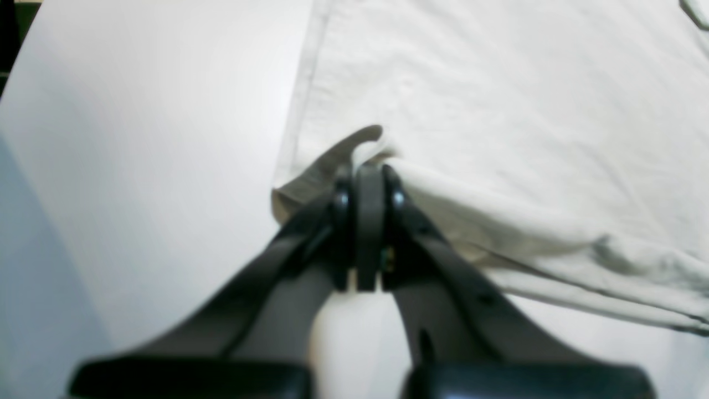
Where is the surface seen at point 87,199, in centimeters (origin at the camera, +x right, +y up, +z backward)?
(-17.1, 0.2, -18.6)

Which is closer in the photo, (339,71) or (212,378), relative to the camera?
(212,378)

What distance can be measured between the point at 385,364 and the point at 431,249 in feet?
0.513

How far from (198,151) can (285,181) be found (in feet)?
0.200

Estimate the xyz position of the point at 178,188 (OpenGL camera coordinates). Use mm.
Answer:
(-119, 9, -196)

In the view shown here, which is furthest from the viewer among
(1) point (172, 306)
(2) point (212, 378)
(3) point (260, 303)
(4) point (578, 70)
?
(4) point (578, 70)

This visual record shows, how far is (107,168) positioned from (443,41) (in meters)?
0.261

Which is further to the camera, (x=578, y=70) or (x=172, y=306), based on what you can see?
(x=578, y=70)

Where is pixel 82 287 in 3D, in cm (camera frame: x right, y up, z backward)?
(-16.7, -5.1, -17.9)

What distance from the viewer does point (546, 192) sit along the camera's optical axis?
0.795 feet

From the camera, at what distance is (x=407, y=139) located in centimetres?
22.8

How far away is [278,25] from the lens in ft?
0.738

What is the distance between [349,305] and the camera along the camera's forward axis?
0.203 metres

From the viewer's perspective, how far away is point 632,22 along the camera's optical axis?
0.290 metres

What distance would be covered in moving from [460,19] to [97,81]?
0.903ft

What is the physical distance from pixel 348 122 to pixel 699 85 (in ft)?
1.198

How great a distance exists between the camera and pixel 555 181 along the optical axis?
24.5 centimetres

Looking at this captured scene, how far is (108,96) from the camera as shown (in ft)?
0.649

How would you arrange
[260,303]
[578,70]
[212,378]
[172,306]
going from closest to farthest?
[212,378], [260,303], [172,306], [578,70]

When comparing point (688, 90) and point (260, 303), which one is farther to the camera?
point (688, 90)

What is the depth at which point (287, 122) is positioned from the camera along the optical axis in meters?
0.215

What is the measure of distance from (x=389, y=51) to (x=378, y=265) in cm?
19.6

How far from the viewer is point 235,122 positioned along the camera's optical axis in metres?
0.208
